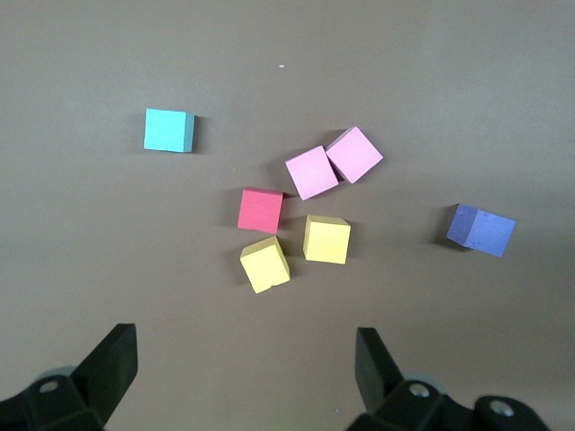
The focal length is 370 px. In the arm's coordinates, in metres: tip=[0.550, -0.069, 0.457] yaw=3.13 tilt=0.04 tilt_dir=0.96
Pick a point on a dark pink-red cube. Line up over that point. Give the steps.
Dark pink-red cube: pixel (262, 205)
Going straight down, the gripper lands at: (269, 213)
Gap right in the picture: about -0.011 m
Gap up in the picture: about 0.013 m
Picture right, in the arm's axes = (cos(yaw), sin(yaw)) = (cos(3.13), sin(3.13)) = (-1.000, 0.012)
Picture up, in the arm's axes = (-sin(yaw), cos(yaw)) = (-0.012, -1.000)
Move = gap right * picture right + gap up * picture up = -0.011 * (-1.000, 0.012) + 0.013 * (-0.012, -1.000) = (0.011, -0.013) m
New position = tip + move = (0.550, -0.069) + (0.011, -0.013) = (0.561, -0.082) m
Length of the move = sqrt(0.011^2 + (-0.013)^2) = 0.017 m
Lined up already (within 0.02 m)? 0.017 < 0.02, so yes
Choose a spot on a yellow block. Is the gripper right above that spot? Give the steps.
Yellow block: pixel (263, 263)
Going straight down, the gripper lands at: (269, 213)
Gap right in the picture: about -0.010 m
Gap up in the picture: about -0.077 m
Picture right, in the arm's axes = (cos(yaw), sin(yaw)) = (cos(3.13), sin(3.13)) = (-1.000, 0.012)
Picture up, in the arm's axes = (-sin(yaw), cos(yaw)) = (-0.012, -1.000)
Move = gap right * picture right + gap up * picture up = -0.010 * (-1.000, 0.012) + (-0.077) * (-0.012, -1.000) = (0.011, 0.077) m
New position = tip + move = (0.550, -0.069) + (0.011, 0.077) = (0.561, 0.008) m
Length of the move = sqrt(0.011^2 + 0.077^2) = 0.078 m
Lined up (within 0.02 m)? 0.078 >= 0.02, so no
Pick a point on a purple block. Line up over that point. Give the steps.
Purple block: pixel (311, 171)
Going straight down, the gripper lands at: (269, 213)
Gap right in the picture: about 0.063 m
Gap up in the picture: about 0.063 m
Picture right, in the arm's axes = (cos(yaw), sin(yaw)) = (cos(3.13), sin(3.13)) = (-1.000, 0.012)
Picture up, in the arm's axes = (-sin(yaw), cos(yaw)) = (-0.012, -1.000)
Move = gap right * picture right + gap up * picture up = 0.063 * (-1.000, 0.012) + 0.063 * (-0.012, -1.000) = (-0.064, -0.062) m
New position = tip + move = (0.550, -0.069) + (-0.064, -0.062) = (0.486, -0.131) m
Length of the move = sqrt((-0.064)^2 + (-0.062)^2) = 0.089 m
Lined up already (within 0.02 m)? 0.089 >= 0.02, so no
